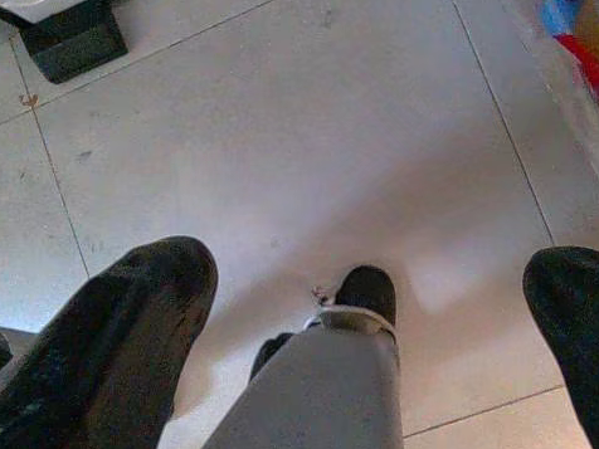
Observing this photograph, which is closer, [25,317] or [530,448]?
[530,448]

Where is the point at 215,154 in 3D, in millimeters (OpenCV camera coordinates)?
(-107, -91, 662)

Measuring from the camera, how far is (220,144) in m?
0.66

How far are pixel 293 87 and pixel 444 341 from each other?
0.36 meters

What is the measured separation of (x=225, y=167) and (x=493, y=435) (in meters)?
0.46

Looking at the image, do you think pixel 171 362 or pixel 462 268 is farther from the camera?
pixel 462 268

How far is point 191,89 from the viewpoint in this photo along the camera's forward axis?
66.4 cm

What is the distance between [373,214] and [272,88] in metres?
0.20

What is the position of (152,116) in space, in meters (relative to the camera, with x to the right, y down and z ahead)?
(-0.191, -0.142, 0.676)

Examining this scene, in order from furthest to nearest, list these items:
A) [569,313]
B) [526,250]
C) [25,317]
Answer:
[25,317] > [526,250] > [569,313]

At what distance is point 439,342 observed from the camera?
609 mm

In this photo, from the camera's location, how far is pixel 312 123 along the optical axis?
63.4 cm

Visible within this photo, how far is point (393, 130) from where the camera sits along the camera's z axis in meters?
0.61

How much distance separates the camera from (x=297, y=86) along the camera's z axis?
0.64 meters

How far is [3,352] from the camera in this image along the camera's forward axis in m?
0.45

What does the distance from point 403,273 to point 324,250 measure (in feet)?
0.33

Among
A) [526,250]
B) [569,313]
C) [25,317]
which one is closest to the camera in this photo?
[569,313]

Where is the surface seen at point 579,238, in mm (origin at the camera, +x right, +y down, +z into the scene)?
(322, 16, 569)

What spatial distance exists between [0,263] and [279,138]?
431 mm

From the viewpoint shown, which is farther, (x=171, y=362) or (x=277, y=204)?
(x=277, y=204)

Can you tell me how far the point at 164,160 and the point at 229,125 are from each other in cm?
9.9

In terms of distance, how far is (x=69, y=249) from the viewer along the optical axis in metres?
0.71

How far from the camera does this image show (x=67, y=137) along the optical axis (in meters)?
0.70
